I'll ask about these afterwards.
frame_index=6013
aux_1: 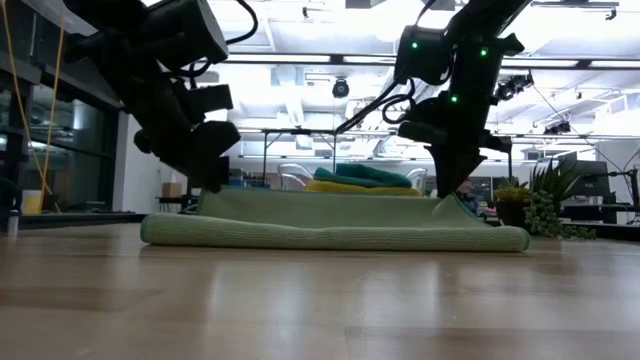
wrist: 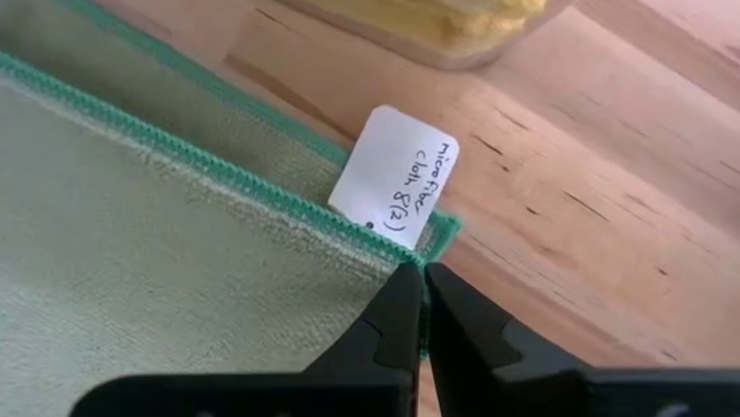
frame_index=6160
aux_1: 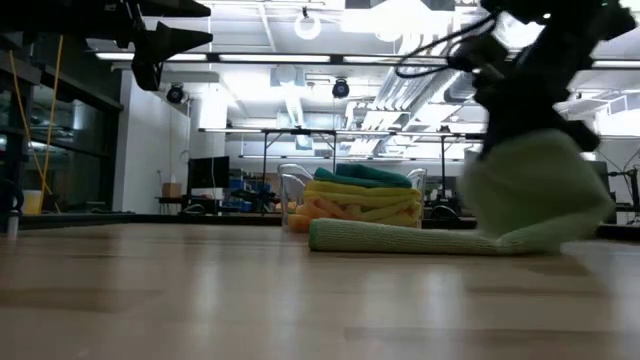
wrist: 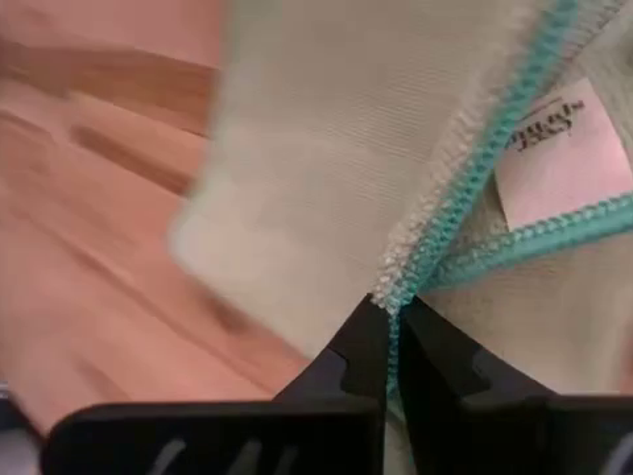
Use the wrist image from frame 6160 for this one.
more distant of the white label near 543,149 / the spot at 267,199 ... spot at 267,199
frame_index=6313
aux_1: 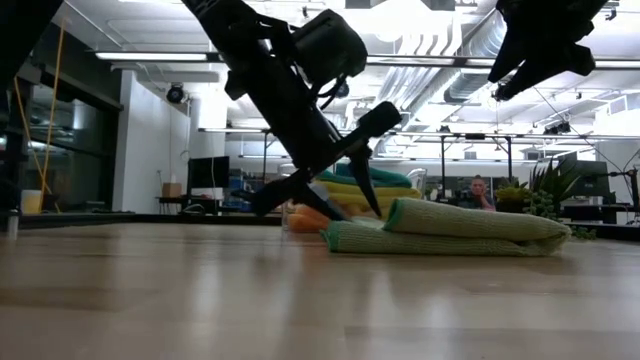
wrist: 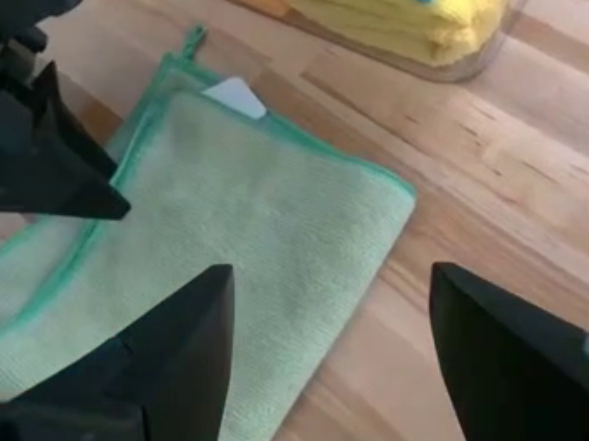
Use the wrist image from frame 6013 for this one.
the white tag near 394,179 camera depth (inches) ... 6.5
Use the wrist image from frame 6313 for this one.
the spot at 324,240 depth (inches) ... 12.3
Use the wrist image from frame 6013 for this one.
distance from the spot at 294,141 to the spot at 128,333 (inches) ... 3.7
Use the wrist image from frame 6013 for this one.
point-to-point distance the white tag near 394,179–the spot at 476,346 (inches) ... 4.2
